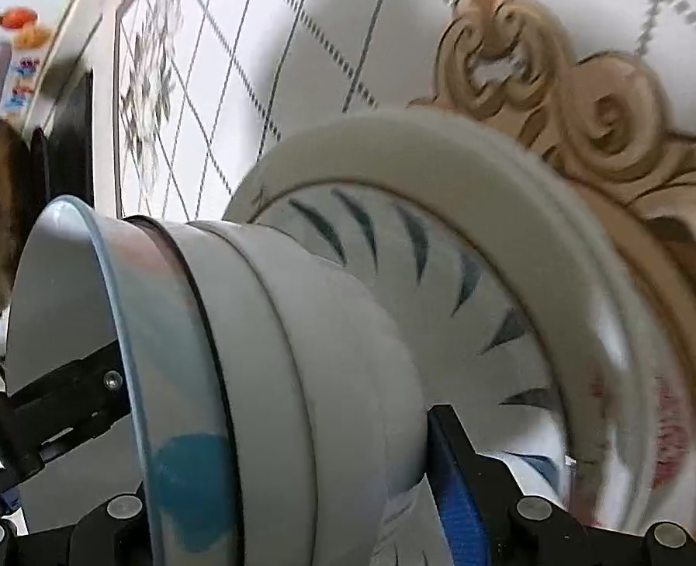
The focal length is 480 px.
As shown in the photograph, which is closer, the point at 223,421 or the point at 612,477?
the point at 223,421

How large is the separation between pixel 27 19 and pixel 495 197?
0.644m

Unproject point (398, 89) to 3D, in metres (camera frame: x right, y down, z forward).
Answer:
(0.021, -0.077, 0.181)

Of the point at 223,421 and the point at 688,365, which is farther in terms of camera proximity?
the point at 688,365

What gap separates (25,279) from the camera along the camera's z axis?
0.129 metres

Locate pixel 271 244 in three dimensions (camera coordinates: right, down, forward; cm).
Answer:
(-1.8, -0.9, 11.2)

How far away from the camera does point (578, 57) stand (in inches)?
4.99

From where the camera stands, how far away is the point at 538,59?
13.7 cm

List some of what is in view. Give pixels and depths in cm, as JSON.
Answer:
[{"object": "dark pan", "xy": [3, 200], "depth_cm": 46.8}, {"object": "carved golden ornament", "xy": [600, 76], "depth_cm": 12.3}, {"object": "plates", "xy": [483, 262], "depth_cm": 11.8}]

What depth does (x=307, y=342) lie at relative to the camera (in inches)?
3.72

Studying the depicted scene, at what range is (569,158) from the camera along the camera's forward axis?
0.136m

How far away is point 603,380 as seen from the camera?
0.098m

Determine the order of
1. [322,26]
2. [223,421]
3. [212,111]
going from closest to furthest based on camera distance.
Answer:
[223,421], [322,26], [212,111]

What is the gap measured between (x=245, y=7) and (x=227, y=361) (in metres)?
0.253

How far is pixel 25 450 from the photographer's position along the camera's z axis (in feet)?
0.291

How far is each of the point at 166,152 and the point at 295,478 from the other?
1.077ft

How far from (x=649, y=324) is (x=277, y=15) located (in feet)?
0.755

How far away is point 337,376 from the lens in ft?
0.310
